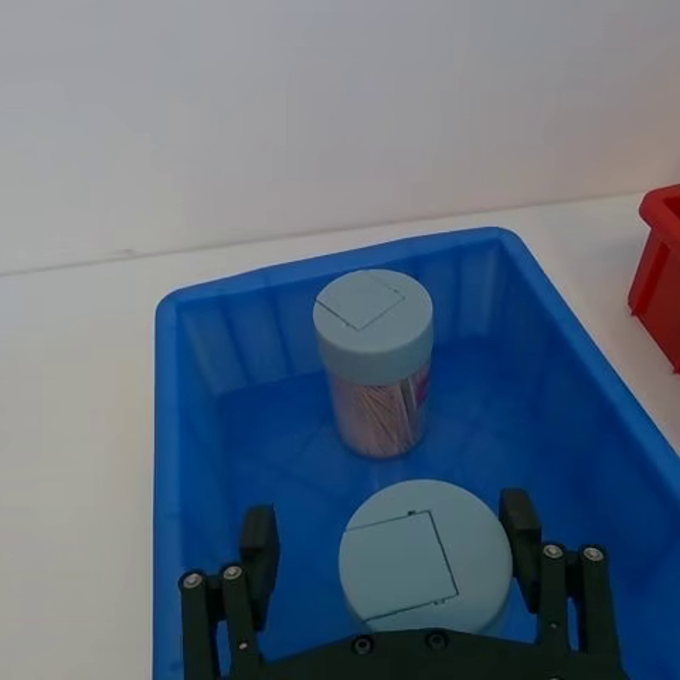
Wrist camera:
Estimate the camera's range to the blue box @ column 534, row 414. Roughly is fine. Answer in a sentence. The blue box @ column 534, row 414 sits about 274 millimetres away.
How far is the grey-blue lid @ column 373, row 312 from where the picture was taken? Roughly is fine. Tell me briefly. Maybe 218 millimetres.
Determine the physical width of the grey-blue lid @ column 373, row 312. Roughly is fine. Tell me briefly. Approximately 44 millimetres.
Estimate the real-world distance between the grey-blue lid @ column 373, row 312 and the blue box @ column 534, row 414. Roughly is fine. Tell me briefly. Roughly 109 millimetres.
